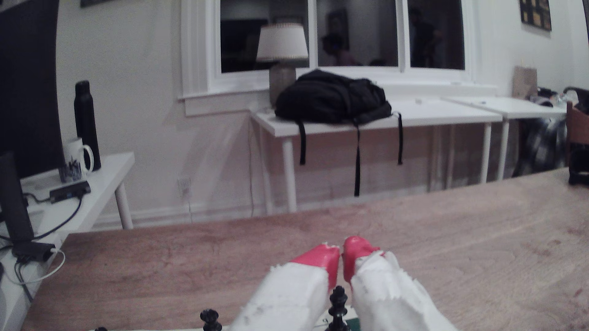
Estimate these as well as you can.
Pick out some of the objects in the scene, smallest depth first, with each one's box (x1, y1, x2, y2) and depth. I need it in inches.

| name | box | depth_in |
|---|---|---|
| black monitor | [0, 0, 64, 178] | 22.8 |
| black usb hub | [49, 181, 91, 204] | 28.0 |
| white mug | [59, 138, 94, 183] | 31.1 |
| black backpack | [275, 70, 403, 197] | 57.3 |
| white desk | [252, 99, 502, 214] | 66.2 |
| white desk | [443, 97, 566, 181] | 73.1 |
| framed picture | [326, 9, 349, 50] | 78.0 |
| brown paper bag | [512, 66, 537, 100] | 90.6 |

